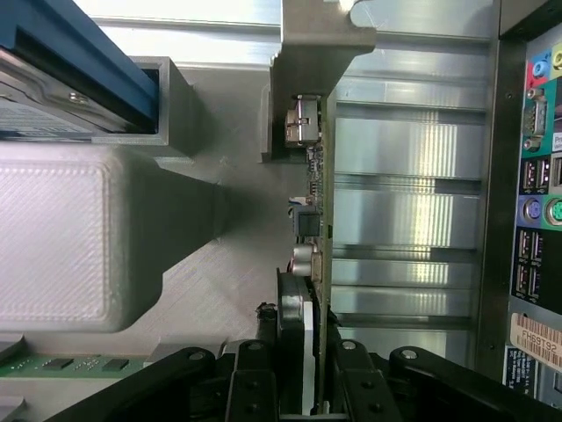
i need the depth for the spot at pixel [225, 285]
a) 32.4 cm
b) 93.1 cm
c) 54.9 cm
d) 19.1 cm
d)
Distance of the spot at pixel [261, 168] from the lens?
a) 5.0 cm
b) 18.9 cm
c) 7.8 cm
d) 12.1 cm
b)
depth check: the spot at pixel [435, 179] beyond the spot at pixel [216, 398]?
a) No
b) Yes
b)
